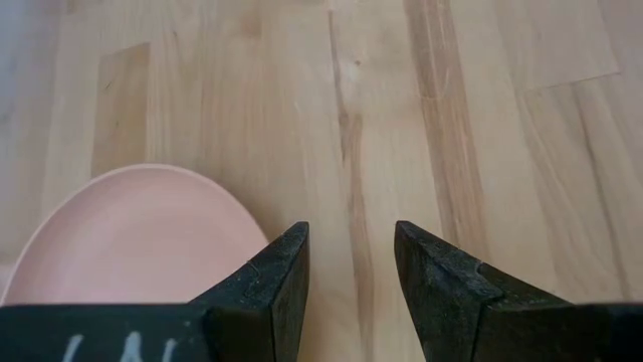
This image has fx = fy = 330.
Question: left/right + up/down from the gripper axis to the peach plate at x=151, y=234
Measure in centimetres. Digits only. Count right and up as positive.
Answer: (-12.3, -4.7)

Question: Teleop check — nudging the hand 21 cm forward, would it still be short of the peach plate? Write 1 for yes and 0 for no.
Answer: 0

